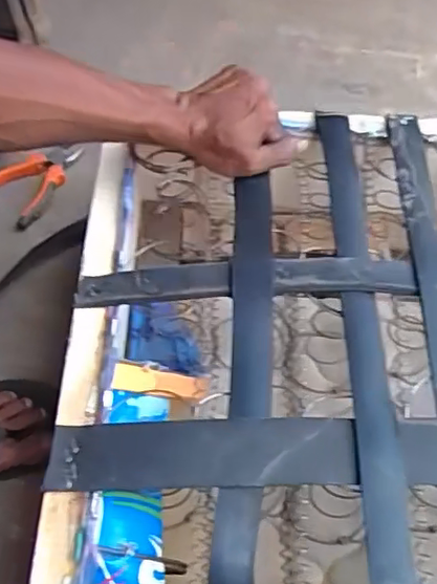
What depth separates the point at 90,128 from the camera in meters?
0.511

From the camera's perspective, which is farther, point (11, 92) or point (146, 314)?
point (146, 314)

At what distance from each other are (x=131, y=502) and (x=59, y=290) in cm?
37.8

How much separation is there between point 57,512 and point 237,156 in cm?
33.6

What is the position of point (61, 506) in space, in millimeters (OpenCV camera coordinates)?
(-116, 158, 447)

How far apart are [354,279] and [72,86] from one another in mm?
270

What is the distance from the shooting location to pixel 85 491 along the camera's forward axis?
0.451 m

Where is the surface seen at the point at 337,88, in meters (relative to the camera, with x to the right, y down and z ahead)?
(0.192, -0.325, 1.040)

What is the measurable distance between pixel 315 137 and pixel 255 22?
0.485 meters

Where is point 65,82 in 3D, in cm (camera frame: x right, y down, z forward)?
(-11.5, -15.6, 48.3)

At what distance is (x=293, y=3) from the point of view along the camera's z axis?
1.117 metres

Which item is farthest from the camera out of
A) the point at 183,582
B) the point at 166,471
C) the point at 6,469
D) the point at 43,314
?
the point at 43,314

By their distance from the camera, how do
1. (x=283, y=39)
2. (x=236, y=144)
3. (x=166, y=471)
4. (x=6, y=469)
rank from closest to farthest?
1. (x=166, y=471)
2. (x=236, y=144)
3. (x=6, y=469)
4. (x=283, y=39)

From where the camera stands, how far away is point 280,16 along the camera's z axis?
1083 mm

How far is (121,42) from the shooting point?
108.8cm

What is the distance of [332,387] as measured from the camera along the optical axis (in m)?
0.634

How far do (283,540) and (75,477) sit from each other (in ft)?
0.702

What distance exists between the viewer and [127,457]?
450mm

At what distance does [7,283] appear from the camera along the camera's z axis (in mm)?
785

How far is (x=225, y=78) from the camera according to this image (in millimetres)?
578

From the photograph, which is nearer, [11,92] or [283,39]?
[11,92]

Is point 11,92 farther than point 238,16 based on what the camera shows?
No
